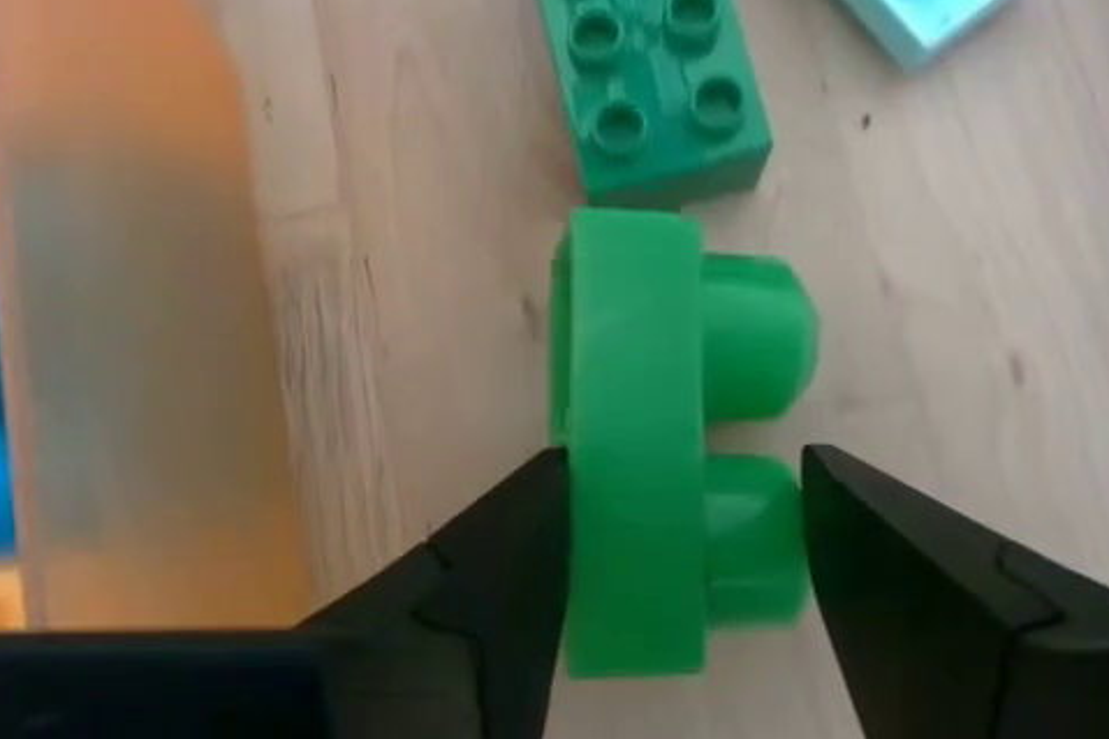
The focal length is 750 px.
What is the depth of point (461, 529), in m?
0.077
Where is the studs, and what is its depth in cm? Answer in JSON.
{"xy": [758, 564], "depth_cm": 9.8}
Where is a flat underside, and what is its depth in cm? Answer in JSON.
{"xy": [579, 508], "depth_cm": 9.4}
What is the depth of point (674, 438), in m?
0.098
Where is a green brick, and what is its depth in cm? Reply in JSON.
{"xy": [654, 483], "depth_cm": 9.6}
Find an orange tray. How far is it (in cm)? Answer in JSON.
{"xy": [123, 274], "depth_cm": 8.8}
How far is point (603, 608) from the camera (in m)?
0.092
